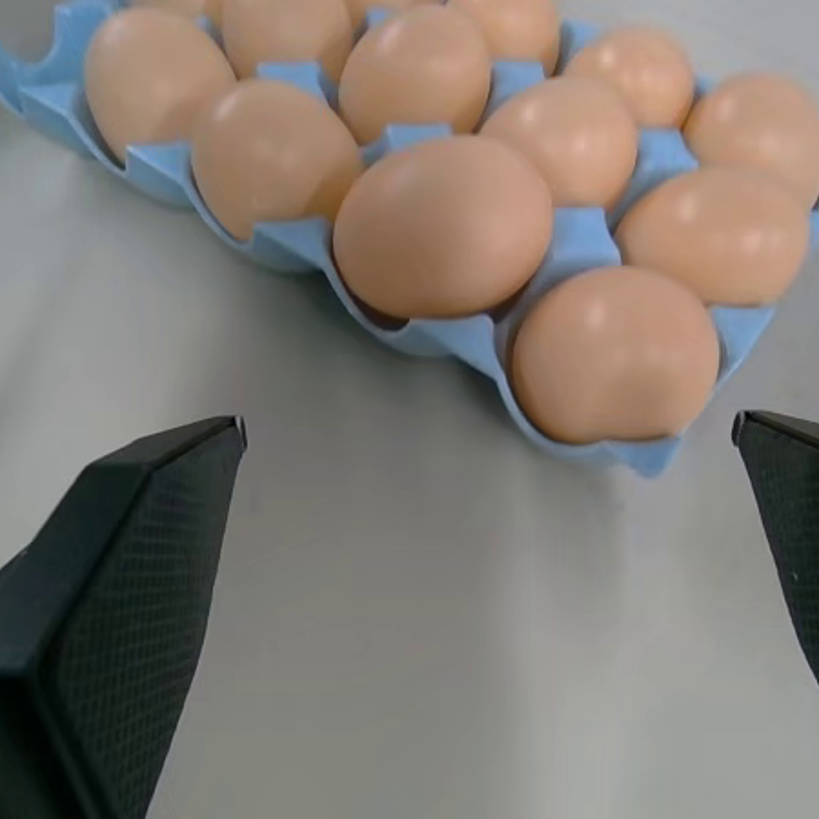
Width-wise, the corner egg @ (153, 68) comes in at 4 cm.
